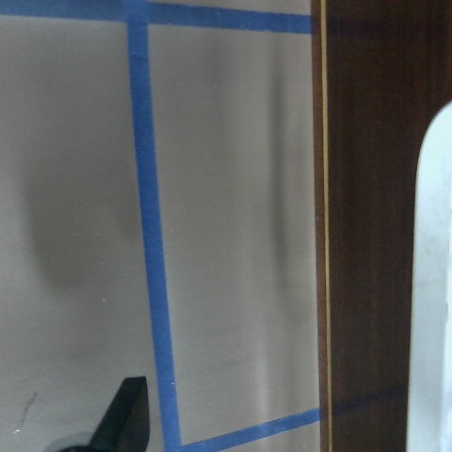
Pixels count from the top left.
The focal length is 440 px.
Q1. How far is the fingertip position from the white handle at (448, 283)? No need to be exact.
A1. 7 centimeters.

